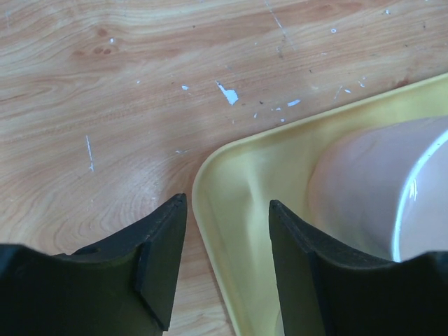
For the next grasp on the yellow tray at (259, 168), shift left or shift right?
right

Give the straight-line distance between the pink cup at (371, 189) and the tool tip. (Unit: mm) No need to be exact.
72

How far from the camera would you say the yellow tray at (259, 168) is, in mm? No need to be exact.
176

